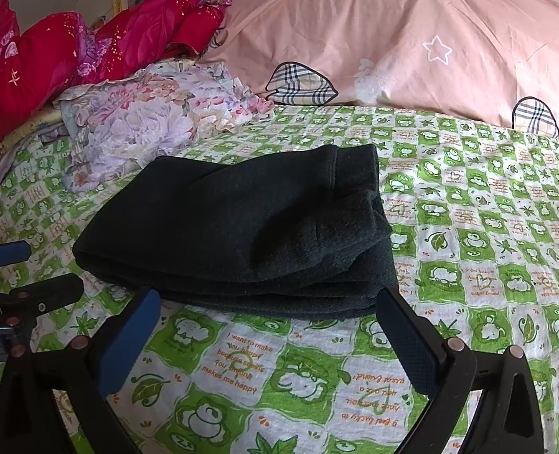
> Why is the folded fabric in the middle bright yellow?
It isn't yellow; it's black.
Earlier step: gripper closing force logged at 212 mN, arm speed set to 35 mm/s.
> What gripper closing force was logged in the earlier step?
212 mN
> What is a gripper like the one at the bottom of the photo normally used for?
Grasping and moving objects.
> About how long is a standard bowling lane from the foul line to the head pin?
A standard bowling lane is 60 feet, or about 18.3 metres, from the foul line to the head pin.
> How far is the spot at (226, 6) located from the point near (245, 231)?
Approx. 623 millimetres
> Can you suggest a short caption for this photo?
Robot gripper facing a folded dark garment or cloth
